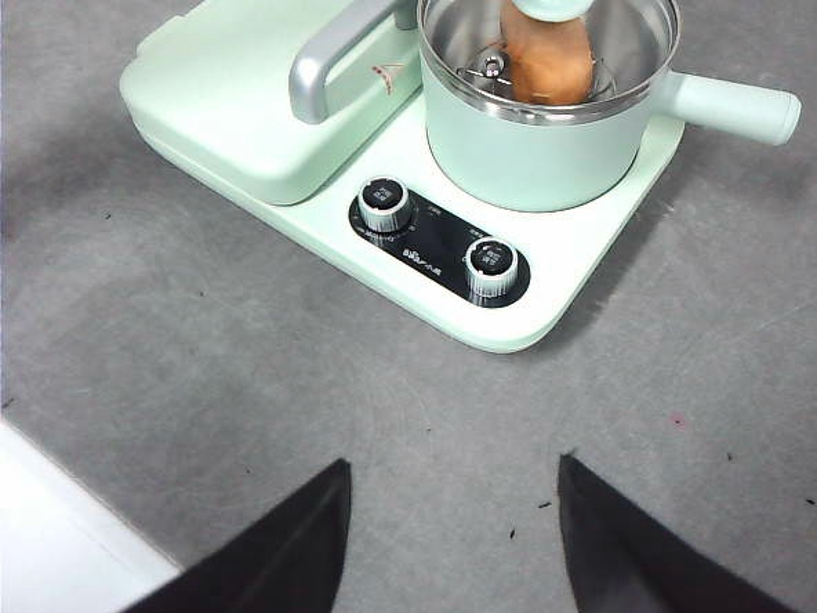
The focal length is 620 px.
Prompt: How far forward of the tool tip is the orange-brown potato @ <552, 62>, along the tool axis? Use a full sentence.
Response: The orange-brown potato @ <552, 62> lies ahead of the gripper tips, along the gripper axis, by 30 centimeters.

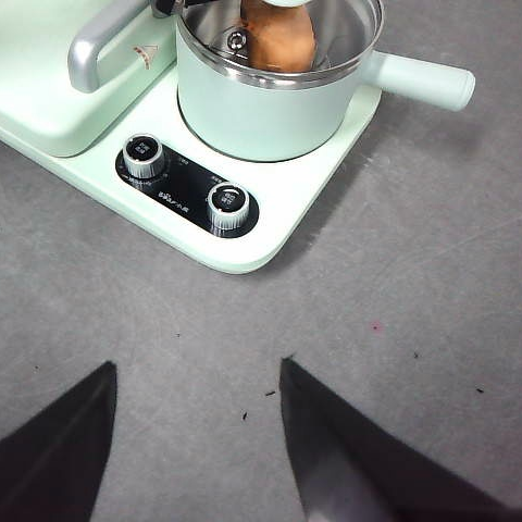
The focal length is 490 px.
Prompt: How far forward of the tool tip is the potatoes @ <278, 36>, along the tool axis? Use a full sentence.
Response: The potatoes @ <278, 36> lies ahead of the gripper tips, along the gripper axis, by 30 centimeters.

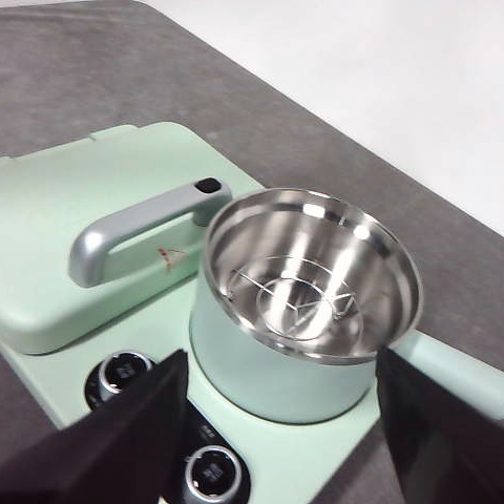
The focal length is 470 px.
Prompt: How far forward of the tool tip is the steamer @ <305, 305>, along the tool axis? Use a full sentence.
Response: The steamer @ <305, 305> lies ahead of the gripper tips, along the gripper axis, by 23 centimeters.

